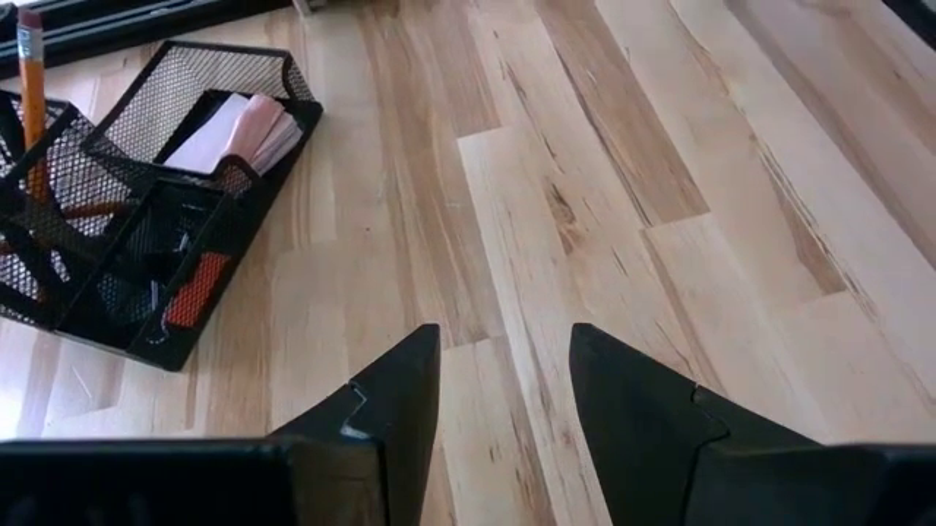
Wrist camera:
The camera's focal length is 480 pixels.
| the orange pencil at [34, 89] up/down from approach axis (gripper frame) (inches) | up: 2.3 |
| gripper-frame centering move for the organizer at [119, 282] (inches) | left: 8.6; down: 1.9 |
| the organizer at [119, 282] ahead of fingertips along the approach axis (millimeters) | 159 |
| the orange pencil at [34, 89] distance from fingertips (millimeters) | 255 |
